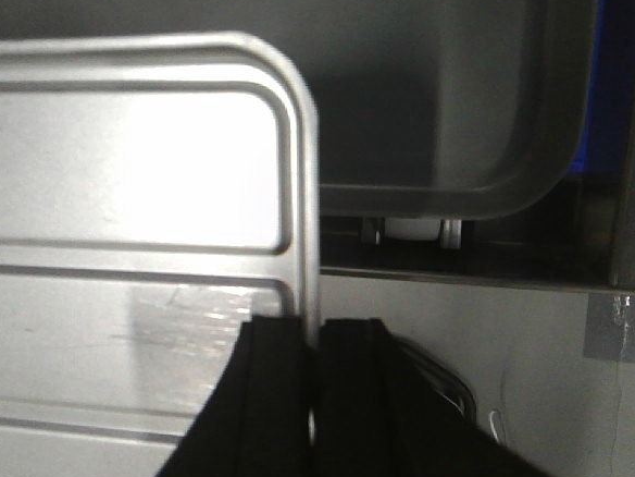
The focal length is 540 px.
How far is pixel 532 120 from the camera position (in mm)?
216

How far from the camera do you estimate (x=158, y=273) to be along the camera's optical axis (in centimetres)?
13.7

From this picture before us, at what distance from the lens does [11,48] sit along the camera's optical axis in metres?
0.126

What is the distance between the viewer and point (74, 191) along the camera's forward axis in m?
0.133

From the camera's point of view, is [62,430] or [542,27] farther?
[542,27]

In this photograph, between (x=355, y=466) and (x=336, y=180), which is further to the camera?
(x=336, y=180)

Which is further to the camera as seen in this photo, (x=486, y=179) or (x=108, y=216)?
(x=486, y=179)

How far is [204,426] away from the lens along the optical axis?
0.264 feet

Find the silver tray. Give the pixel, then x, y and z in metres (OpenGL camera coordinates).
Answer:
(122, 187), at (-0.048, 0.012, -0.131)

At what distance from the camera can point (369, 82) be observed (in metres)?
0.221

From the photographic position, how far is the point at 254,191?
127mm

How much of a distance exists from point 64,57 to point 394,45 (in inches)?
5.26

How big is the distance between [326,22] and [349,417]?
6.97 inches

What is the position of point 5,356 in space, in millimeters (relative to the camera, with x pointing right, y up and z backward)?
(-88, -33, -153)

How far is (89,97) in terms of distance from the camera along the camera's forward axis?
0.128 metres

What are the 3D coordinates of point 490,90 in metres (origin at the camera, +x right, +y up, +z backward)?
(0.070, 0.059, -0.216)

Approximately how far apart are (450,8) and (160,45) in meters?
0.137

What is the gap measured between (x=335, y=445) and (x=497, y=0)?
0.191 m
